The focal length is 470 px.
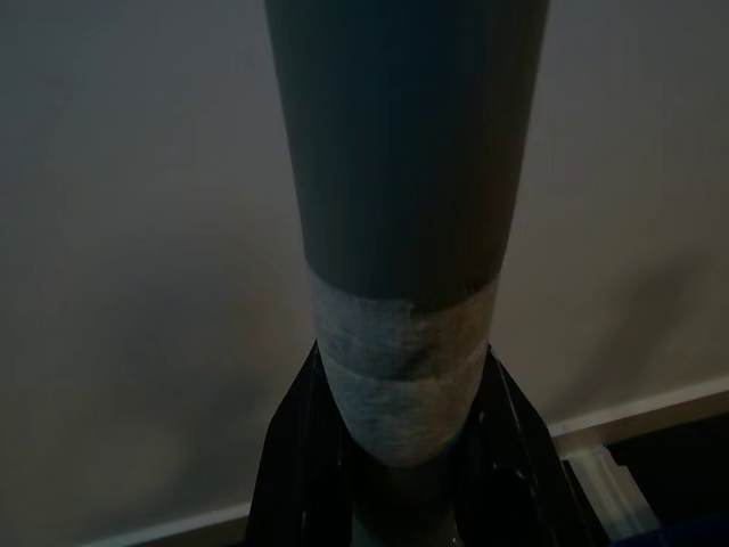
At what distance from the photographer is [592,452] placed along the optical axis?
0.73 meters

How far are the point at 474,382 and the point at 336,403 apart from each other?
2.0 centimetres

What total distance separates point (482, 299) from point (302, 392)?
3.2cm

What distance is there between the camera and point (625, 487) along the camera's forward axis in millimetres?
702

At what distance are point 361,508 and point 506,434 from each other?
0.03 m

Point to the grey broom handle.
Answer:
(403, 229)

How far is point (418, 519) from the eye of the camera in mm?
75

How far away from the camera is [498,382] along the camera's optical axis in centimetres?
7.2

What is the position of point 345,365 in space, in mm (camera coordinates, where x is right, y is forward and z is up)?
(-3, 61, -12)

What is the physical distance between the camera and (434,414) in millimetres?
62

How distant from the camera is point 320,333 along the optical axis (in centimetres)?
6.3

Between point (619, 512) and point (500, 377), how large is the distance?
78.2 centimetres

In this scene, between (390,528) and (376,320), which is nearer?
(376,320)

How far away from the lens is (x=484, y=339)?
0.203 feet

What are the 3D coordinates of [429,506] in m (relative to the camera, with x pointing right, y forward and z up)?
(0.010, 0.074, -0.038)

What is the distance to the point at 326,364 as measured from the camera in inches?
2.54
